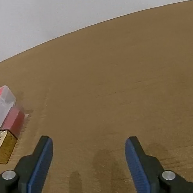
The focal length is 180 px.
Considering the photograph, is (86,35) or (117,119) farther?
(86,35)

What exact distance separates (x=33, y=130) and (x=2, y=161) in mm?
68

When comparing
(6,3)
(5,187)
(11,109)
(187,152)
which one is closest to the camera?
(5,187)

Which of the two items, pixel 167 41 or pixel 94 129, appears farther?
pixel 167 41

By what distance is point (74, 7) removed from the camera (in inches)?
18.59

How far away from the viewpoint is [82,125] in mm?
241

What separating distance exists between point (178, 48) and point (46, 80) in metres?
0.259

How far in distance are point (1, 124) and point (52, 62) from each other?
0.200m

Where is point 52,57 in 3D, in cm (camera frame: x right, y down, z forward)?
(-10.8, -9.5, 43.4)

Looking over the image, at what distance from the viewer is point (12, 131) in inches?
10.20

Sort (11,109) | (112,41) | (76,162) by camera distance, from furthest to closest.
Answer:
(112,41) → (11,109) → (76,162)

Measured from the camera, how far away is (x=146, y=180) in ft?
0.254

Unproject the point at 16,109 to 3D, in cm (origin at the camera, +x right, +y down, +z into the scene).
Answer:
(-13.9, 2.3, 29.8)

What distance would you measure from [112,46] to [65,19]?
0.221 metres

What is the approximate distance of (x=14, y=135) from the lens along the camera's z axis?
0.259m

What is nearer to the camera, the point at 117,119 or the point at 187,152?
the point at 187,152

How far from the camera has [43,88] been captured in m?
0.346

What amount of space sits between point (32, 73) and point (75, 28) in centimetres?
20.3

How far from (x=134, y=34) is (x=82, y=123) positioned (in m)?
0.233

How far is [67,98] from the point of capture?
0.296m

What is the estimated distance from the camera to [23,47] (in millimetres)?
561

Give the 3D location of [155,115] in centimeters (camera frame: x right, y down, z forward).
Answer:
(7.0, 2.3, 21.0)

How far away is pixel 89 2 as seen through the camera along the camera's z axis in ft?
1.516
